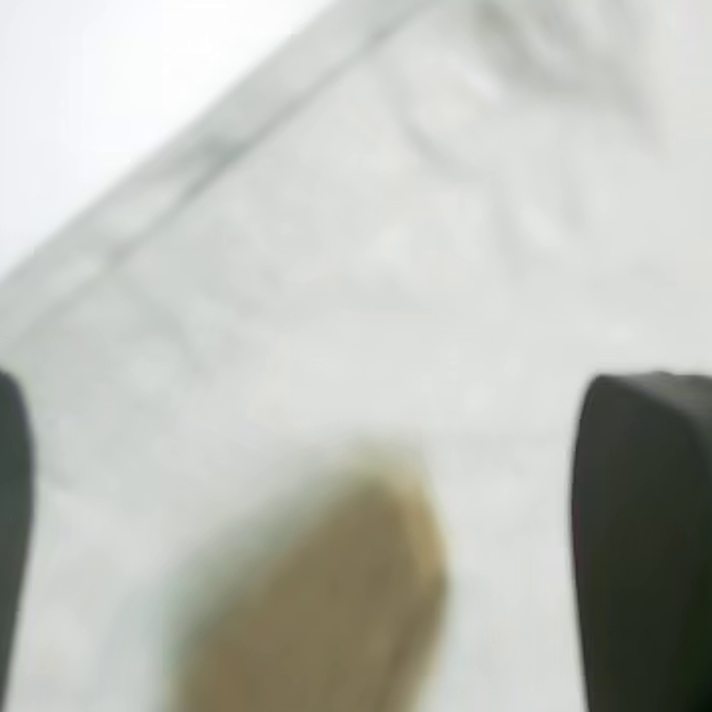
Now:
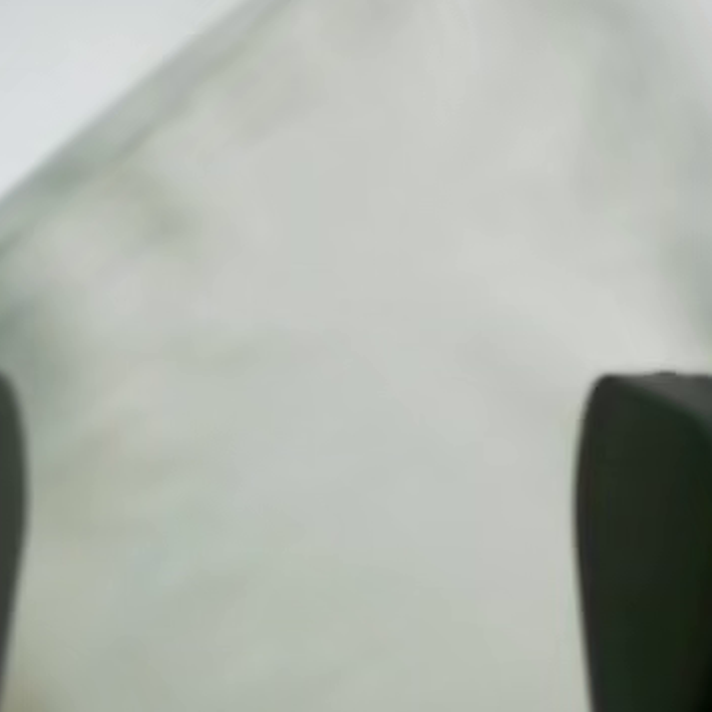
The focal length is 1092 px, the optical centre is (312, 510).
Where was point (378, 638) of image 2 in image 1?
hidden
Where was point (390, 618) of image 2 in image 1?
out of view
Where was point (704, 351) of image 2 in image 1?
out of view
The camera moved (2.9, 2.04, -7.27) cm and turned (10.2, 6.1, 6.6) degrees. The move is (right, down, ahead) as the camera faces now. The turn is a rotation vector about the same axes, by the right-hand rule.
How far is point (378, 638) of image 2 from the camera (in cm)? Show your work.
Same point in image 1: hidden, so can't triangulate
Estimated depth ≈ 22.1 cm
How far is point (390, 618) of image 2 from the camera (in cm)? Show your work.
Same point in image 1: out of view, so can't triangulate
Estimated depth ≈ 22.2 cm
